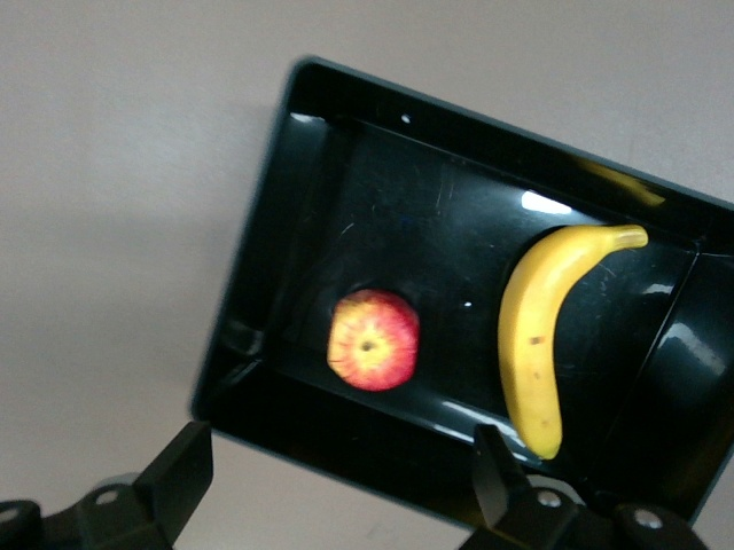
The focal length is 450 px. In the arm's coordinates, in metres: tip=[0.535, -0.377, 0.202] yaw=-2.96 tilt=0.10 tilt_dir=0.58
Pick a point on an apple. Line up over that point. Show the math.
Apple: at (375, 342)
Spot straight below the gripper: (374, 344)
Error right in the image ≈ 0.001 m
Error up in the image ≈ 0.001 m
Image right, in the arm's axes = (cos(yaw), sin(yaw)) = (cos(-2.96), sin(-2.96)) = (-0.984, -0.181)
Image up, in the arm's axes = (-sin(yaw), cos(yaw)) = (0.181, -0.984)
Move = error right * image right + error up * image up = 0.001 * (-0.984, -0.181) + 0.001 * (0.181, -0.984) = (-0.001, -0.001) m
New position = tip + move = (0.535, -0.377) + (-0.001, -0.001) = (0.534, -0.378) m
Distance to move = sqrt((-0.001)^2 + (-0.001)^2) = 0.001 m
Lined up to begin with (within 0.02 m)? 0.001 < 0.02, so yes
